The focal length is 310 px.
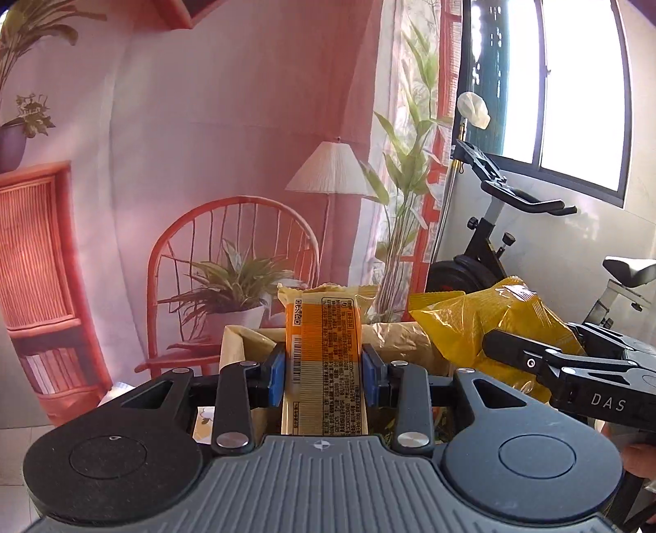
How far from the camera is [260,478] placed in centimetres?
4.9

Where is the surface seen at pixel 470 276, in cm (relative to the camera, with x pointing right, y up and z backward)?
(59.1, 0.2, -113.5)

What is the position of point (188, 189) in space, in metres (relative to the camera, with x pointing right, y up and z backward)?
(-0.241, 0.159, -0.502)

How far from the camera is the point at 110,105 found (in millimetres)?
353

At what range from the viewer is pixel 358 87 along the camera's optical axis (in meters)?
0.617

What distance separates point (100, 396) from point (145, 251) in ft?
1.120

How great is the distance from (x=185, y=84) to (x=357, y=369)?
0.534 m

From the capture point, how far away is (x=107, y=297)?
0.469 metres

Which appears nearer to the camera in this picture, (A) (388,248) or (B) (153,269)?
(B) (153,269)

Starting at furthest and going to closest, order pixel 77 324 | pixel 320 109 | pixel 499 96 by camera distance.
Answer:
pixel 499 96
pixel 320 109
pixel 77 324

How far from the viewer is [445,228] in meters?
1.513

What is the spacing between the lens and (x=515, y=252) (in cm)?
123.2

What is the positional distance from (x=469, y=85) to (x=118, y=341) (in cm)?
190.1

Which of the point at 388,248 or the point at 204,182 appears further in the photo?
the point at 388,248

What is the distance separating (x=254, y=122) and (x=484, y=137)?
1.402m

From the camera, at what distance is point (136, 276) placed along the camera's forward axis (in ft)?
1.641

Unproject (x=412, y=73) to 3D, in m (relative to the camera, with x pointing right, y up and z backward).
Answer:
(0.251, 0.566, -0.691)

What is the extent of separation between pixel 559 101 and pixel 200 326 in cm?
173.2

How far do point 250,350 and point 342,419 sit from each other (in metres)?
0.218

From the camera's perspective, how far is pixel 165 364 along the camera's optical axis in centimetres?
60.3

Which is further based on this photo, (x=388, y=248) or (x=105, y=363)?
(x=388, y=248)

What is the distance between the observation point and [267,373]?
105mm

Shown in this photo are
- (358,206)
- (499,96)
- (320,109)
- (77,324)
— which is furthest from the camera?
(499,96)
